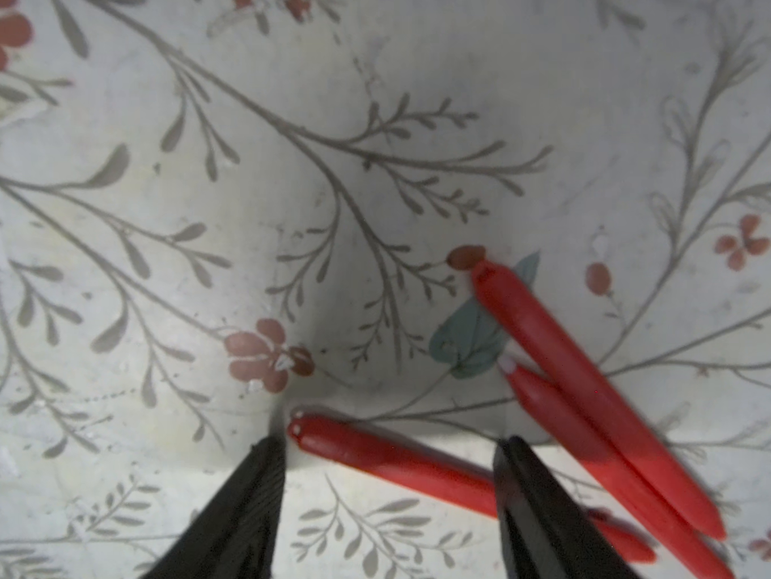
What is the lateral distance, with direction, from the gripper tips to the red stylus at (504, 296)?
From here, 2.3 cm right.
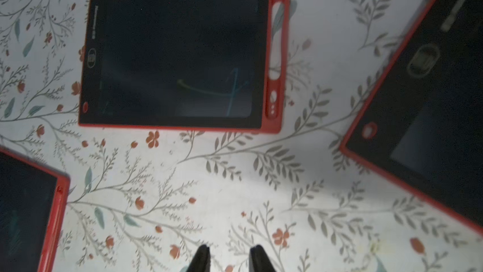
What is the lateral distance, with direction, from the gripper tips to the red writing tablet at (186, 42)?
From here, 4.4 cm left.
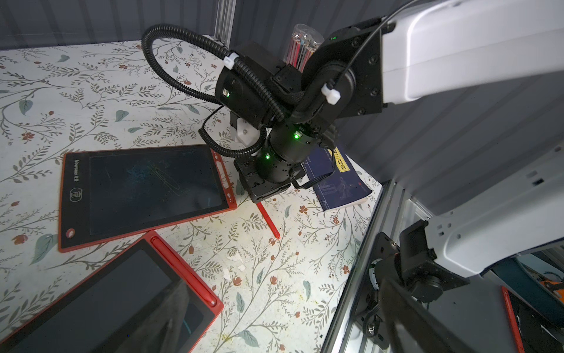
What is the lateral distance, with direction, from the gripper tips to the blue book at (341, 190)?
From here, 13.9 cm right.
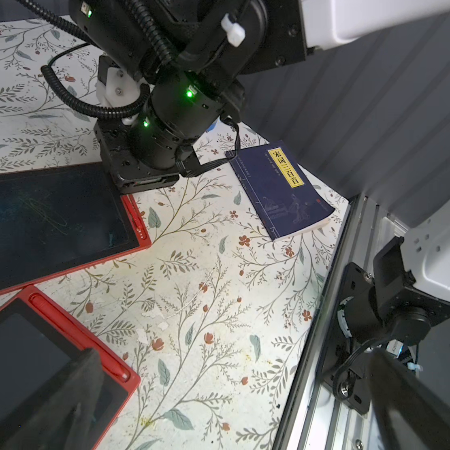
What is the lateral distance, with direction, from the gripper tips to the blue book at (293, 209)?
From here, 10.5 cm right.
